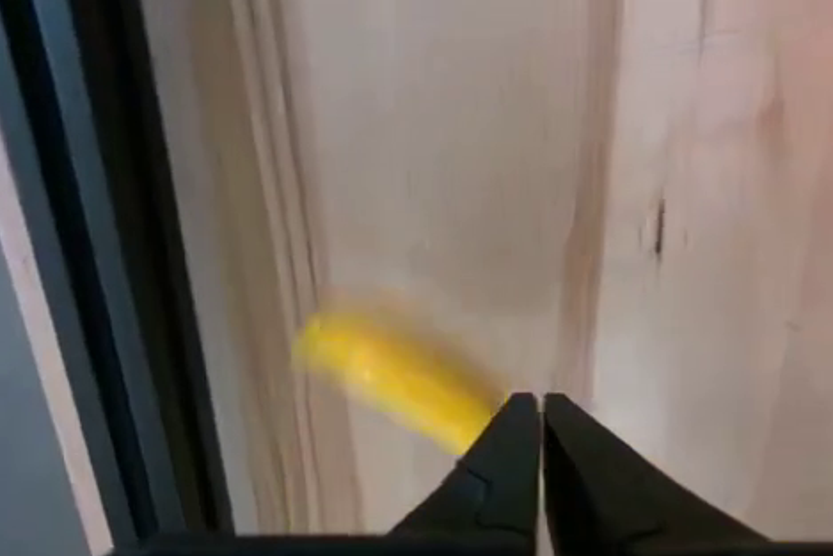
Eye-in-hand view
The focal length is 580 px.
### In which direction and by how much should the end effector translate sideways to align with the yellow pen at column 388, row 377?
Left by 0.036 m.

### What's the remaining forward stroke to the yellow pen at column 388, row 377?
0.032 m.

